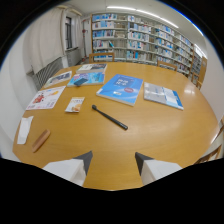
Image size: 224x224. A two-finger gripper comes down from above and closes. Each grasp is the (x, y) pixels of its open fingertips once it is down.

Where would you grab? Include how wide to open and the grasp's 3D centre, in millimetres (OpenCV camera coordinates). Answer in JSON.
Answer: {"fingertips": [[106, 121], [111, 114]], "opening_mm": 39, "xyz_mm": [-14, 21, 352]}

